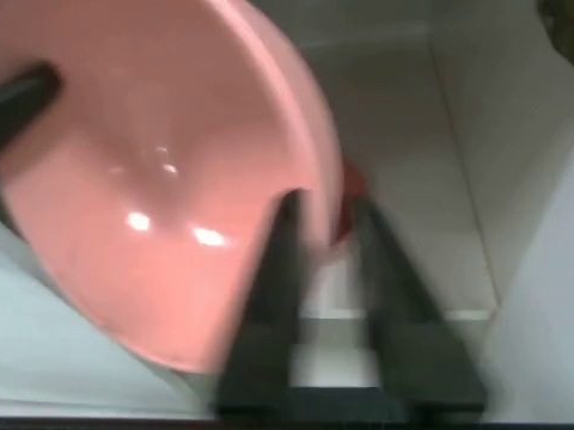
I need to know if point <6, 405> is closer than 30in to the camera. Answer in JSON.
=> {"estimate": true}
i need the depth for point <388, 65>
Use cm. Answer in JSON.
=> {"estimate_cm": 58.1}
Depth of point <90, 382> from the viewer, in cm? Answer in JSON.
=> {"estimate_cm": 44.6}
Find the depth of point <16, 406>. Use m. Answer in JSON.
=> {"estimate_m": 0.535}
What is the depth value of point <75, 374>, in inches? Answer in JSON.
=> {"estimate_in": 16.9}
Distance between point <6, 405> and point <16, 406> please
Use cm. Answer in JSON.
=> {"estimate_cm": 1.1}
